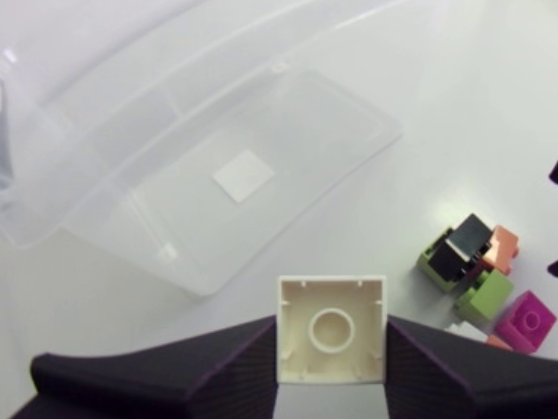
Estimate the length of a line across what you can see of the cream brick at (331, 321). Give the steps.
Real size ≈ 3.2 cm
Opposite edges: (331, 277), (331, 383)
Size in the image = 383 - 277 = 106 px
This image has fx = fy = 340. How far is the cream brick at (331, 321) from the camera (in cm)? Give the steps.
Distance from the camera = focal length × real size / size in the image = 340 × 3.2 / 106 = 10.3 cm
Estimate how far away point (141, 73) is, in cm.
36.2
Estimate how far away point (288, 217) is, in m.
0.260
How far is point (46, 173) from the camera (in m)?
0.067
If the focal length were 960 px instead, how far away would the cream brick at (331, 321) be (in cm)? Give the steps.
Distance from the camera = focal length × real size / size in the image = 960 × 3.2 / 106 = 29.0 cm
